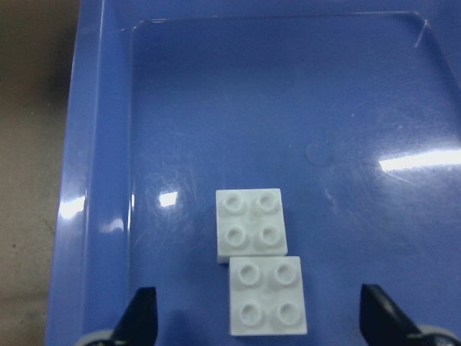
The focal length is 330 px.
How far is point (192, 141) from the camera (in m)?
0.195
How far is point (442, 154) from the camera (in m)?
0.200
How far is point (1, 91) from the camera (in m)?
0.204
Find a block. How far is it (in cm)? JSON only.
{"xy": [266, 299], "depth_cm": 14.1}
